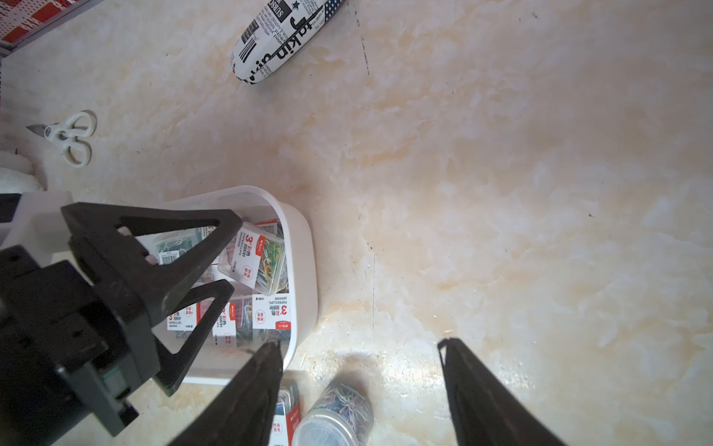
Of the spot at pixel column 156, row 299 and the spot at pixel column 360, row 220, the camera is closer to the spot at pixel column 156, row 299.
From the camera's viewpoint, the farther of the spot at pixel column 508, row 261 and the spot at pixel column 74, row 253 is the spot at pixel column 508, row 261.
Comparing the spot at pixel column 528, row 290 and the spot at pixel column 492, row 413, the smaller distance from the camera belongs to the spot at pixel column 492, row 413.
The straight-line distance between the spot at pixel column 508, row 261 and the spot at pixel column 156, row 299 is 0.249 m.
